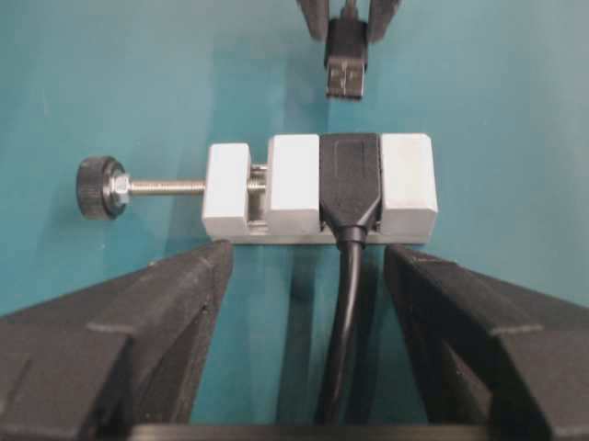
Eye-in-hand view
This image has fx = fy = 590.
The range from the camera to point column 445, row 268 is 0.131 m.
Point column 149, row 180 appears at a camera distance of 0.182 m.
Checking point column 164, row 388 against point column 436, row 73, the one with less depth is point column 164, row 388.
Point column 149, row 180 and point column 164, row 388 are 0.075 m apart.
Point column 295, row 299 sits 0.158 m from the camera.
